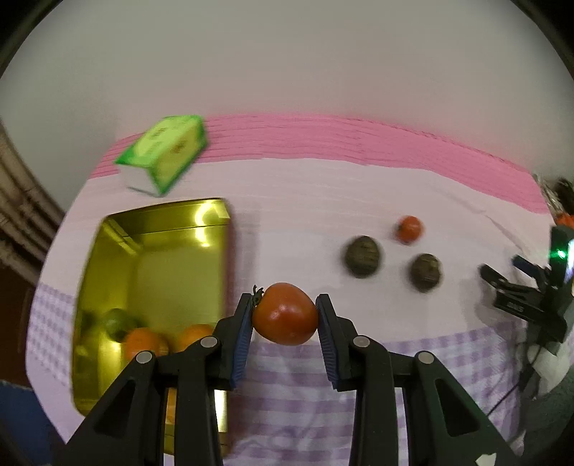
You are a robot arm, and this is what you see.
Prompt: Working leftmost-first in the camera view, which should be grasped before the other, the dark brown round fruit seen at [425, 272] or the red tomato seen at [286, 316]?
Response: The red tomato

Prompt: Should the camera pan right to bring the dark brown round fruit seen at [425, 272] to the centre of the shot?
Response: Yes

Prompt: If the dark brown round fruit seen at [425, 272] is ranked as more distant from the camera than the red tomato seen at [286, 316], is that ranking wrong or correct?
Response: Correct

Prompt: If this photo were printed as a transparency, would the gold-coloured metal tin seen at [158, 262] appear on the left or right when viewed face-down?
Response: Right

